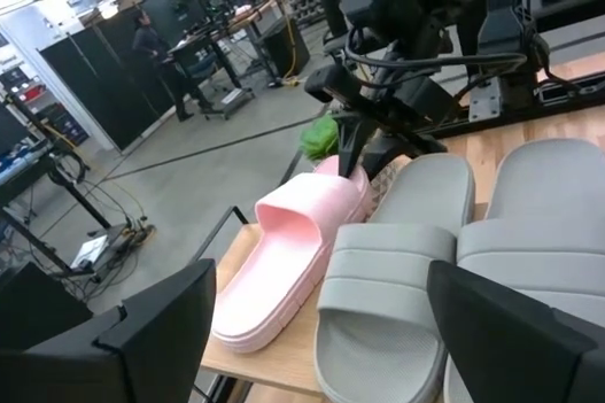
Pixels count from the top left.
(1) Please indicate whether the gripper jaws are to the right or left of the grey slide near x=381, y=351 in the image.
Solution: left
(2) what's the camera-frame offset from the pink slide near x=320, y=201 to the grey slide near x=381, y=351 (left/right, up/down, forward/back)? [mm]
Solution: 35 right / 115 down / 124 back
